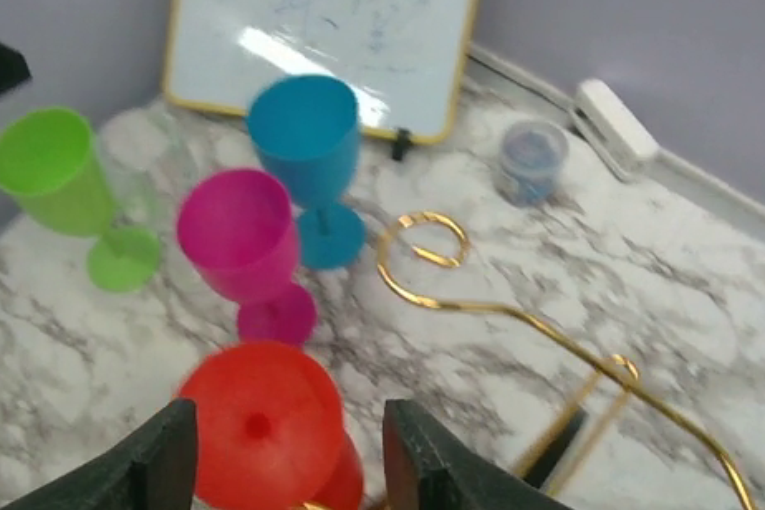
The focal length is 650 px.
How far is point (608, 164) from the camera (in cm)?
62.2
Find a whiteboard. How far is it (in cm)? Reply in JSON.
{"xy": [371, 9], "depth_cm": 61.9}
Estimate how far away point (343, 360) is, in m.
0.574
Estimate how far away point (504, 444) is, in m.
0.531
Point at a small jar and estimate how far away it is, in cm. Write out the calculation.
Location: (534, 153)
Opposite edges: (517, 204), (543, 121)
Apparent size = sqrt((543 - 517)**2 + (204 - 121)**2) = 87 px
Physical size ~ 7.7 cm
Distance = focal length * physical size / apparent size = 650 * 7.7 / 87 = 57.5 cm
